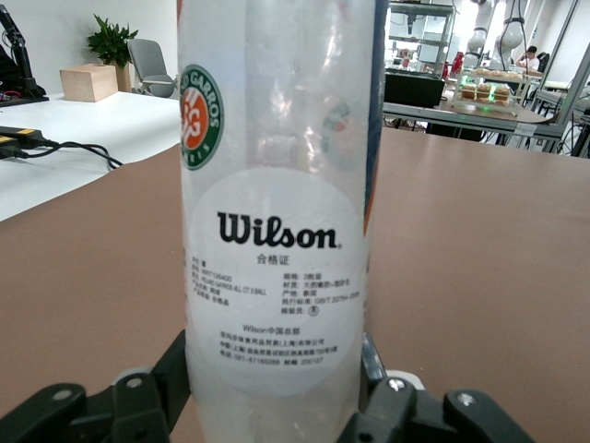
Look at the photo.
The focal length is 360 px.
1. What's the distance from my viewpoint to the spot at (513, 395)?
298 millimeters
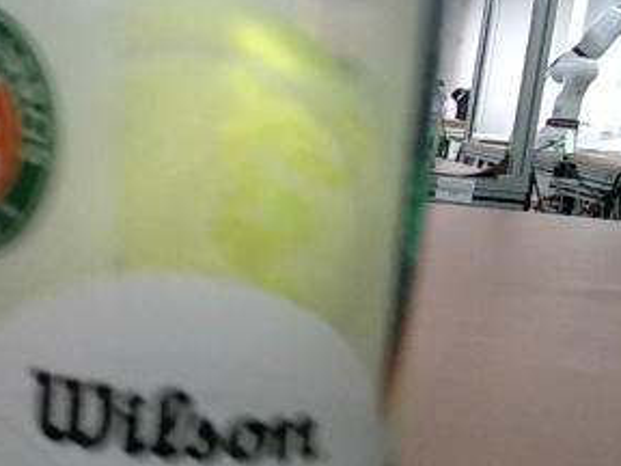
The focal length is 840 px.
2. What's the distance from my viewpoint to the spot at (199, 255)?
95 millimeters
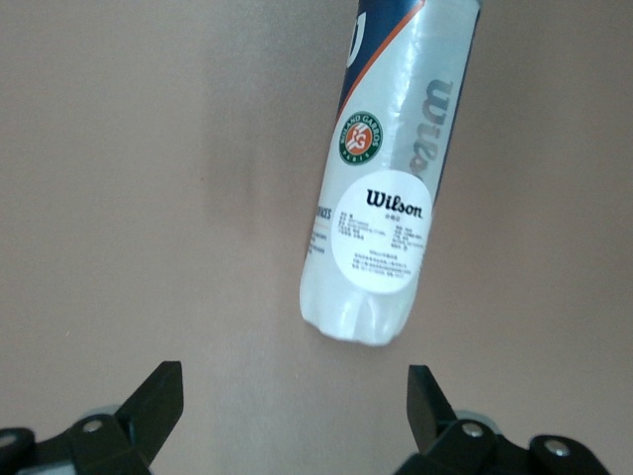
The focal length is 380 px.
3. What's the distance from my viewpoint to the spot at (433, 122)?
217 millimeters
